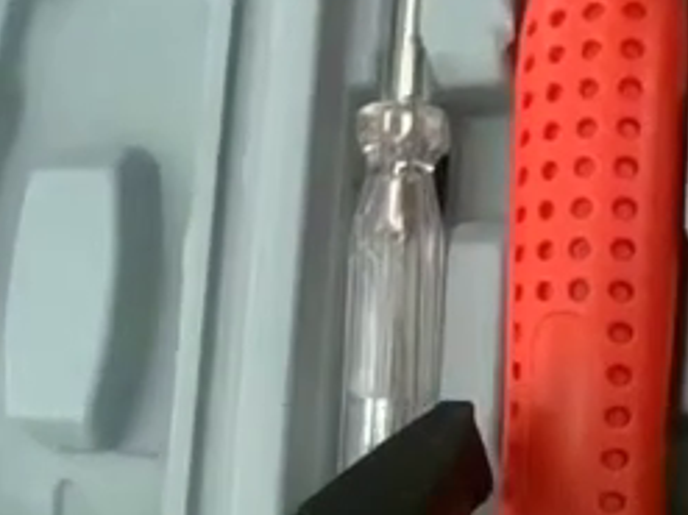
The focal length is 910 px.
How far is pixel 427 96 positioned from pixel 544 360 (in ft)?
0.147

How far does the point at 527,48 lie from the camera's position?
11.3 cm

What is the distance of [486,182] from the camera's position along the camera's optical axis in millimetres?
125

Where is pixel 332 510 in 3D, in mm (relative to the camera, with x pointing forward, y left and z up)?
(74, 1, -21)

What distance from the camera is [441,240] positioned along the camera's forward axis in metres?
0.125

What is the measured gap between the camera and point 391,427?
11.9 centimetres

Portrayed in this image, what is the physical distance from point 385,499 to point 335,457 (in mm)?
51

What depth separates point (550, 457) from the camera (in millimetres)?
98

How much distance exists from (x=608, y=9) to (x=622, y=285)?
0.109 feet

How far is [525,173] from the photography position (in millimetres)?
110

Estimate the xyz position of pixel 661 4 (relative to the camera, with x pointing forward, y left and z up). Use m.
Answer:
(0.104, -0.038, 0.030)

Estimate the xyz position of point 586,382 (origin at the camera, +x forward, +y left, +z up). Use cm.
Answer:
(9.8, -2.7, -1.4)

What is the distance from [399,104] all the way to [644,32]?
36mm

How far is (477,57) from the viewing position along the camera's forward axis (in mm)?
120

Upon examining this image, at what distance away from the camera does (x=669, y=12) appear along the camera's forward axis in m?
0.104

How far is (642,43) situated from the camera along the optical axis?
103mm
